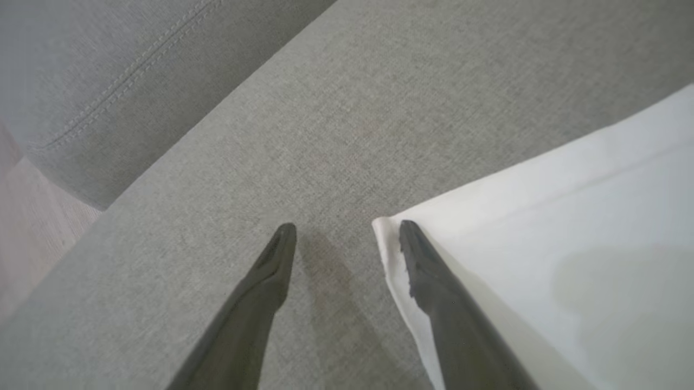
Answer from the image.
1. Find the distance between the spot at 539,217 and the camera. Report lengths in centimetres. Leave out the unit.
8.9
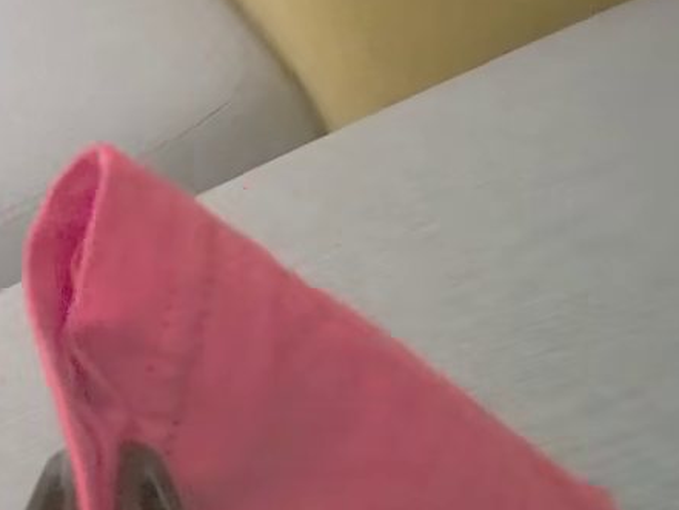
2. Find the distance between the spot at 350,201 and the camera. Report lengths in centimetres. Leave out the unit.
34.5
